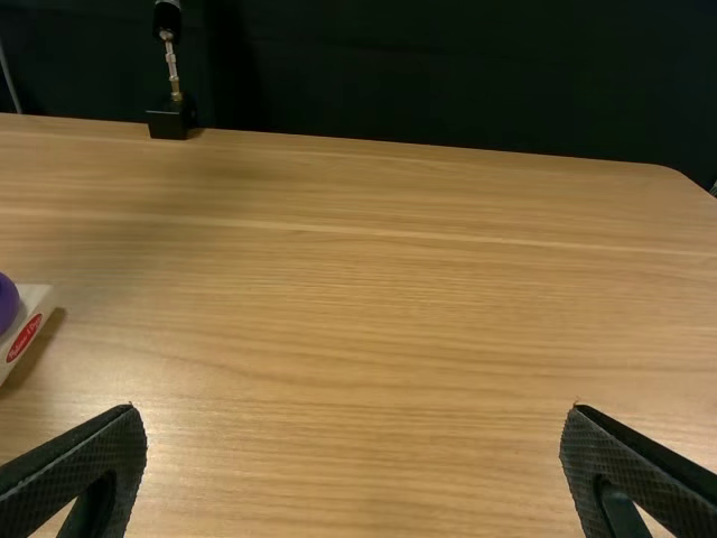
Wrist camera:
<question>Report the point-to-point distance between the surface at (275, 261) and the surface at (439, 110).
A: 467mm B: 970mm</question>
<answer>A</answer>
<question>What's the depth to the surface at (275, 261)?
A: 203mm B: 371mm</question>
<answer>B</answer>
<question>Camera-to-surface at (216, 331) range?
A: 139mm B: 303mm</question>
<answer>B</answer>
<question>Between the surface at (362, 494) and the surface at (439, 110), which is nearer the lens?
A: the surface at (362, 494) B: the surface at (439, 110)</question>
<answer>A</answer>
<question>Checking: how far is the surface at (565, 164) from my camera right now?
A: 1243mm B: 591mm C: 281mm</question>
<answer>B</answer>
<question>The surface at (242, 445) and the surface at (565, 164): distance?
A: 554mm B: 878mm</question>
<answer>A</answer>
